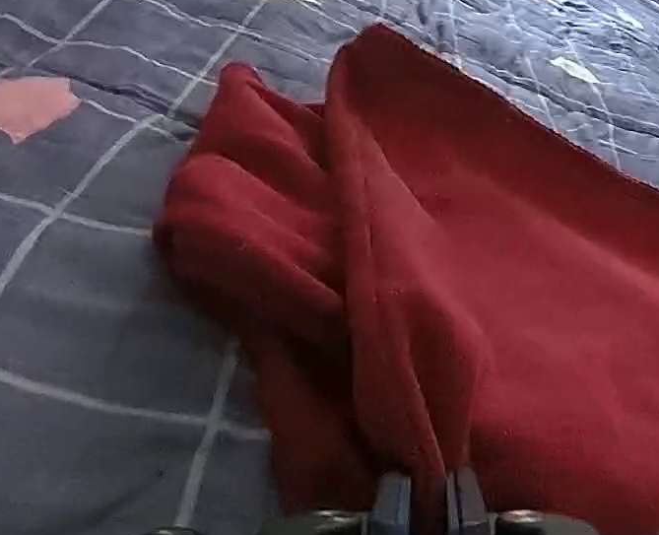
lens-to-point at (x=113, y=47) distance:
314 mm
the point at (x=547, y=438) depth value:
176 mm
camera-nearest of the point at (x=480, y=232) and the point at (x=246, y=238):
the point at (x=246, y=238)
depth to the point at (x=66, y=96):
268 mm
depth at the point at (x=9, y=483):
146 mm
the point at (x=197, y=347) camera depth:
197 mm
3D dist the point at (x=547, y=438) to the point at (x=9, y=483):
130 mm
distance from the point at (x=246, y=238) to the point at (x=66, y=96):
127 mm
